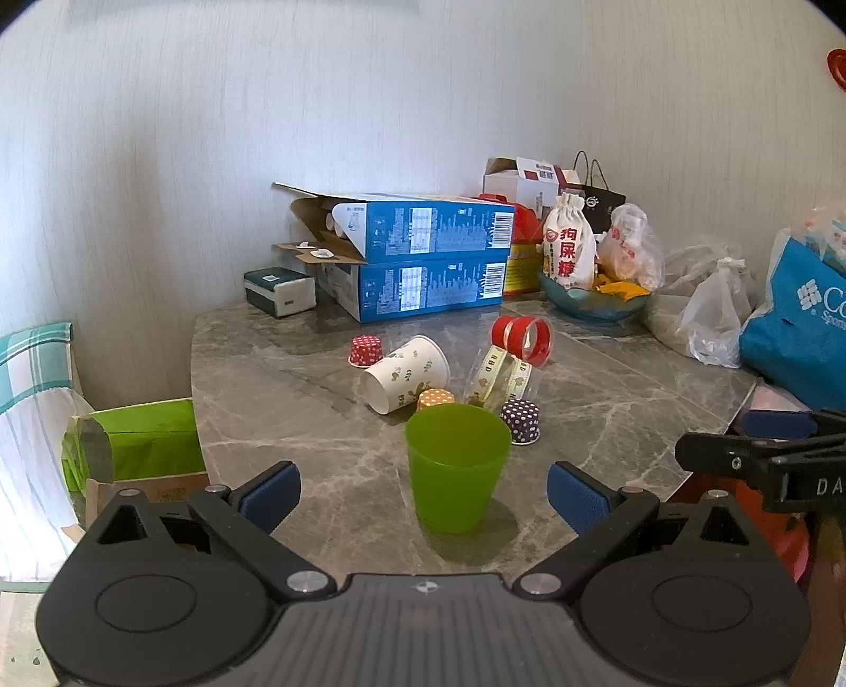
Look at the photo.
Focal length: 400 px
For the bowl at pixel [591, 306], the stationary target, which direction must the green cup be moved horizontally in the image?
A) left
B) right
Answer: B)
if the fingers only open to 1 inch, is the green cup narrow enough for them?
A) Yes
B) No
Answer: B)
On screen, relative to the green cup, is the bowl at pixel [591, 306] up or down?
A) down
B) up
Answer: B)
Does the bowl at pixel [591, 306] have to move farther from or closer to the camera to get to the green cup?
A) closer
B) farther
Answer: A)
